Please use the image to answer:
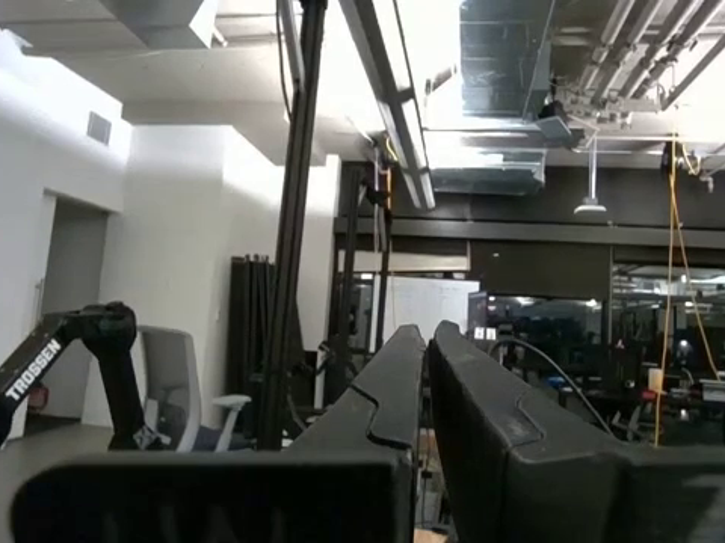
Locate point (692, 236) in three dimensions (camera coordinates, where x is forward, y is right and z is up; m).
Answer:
(3.958, 2.765, 0.297)

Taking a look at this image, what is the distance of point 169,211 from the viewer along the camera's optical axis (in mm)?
3957

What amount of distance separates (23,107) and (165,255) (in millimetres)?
1325

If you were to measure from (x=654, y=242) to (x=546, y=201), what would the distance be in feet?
3.14

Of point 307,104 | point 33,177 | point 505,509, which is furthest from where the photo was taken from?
point 33,177

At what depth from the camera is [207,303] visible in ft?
12.36

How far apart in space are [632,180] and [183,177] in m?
3.75

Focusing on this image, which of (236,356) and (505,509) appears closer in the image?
(505,509)

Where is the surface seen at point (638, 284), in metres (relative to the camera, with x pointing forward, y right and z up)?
(3.996, 2.311, -0.107)

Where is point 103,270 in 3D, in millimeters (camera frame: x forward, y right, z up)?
(4017, -2061, 6)

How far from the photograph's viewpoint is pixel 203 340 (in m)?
3.71

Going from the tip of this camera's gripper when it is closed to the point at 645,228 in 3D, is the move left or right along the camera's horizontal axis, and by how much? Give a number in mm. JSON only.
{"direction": "right", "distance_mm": 2395}

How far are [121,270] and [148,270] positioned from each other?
0.24m

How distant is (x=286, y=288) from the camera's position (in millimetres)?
881

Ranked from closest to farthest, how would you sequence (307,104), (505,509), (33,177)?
(505,509)
(307,104)
(33,177)

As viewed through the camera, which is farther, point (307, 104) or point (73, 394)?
point (73, 394)

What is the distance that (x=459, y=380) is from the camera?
0.255 feet

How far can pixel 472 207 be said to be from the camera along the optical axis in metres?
4.43

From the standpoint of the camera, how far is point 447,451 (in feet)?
0.29

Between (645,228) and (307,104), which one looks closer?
(307,104)

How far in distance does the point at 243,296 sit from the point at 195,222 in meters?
0.70

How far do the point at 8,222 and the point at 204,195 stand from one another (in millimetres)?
1268

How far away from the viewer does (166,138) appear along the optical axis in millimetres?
4060

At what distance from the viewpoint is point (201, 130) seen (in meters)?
3.99

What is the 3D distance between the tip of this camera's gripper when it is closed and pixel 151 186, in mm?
4332

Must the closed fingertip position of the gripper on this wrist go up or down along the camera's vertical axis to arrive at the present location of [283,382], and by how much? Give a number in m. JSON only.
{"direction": "down", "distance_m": 0.175}

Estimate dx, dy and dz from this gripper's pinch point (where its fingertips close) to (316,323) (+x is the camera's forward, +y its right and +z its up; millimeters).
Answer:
(3947, -386, -406)
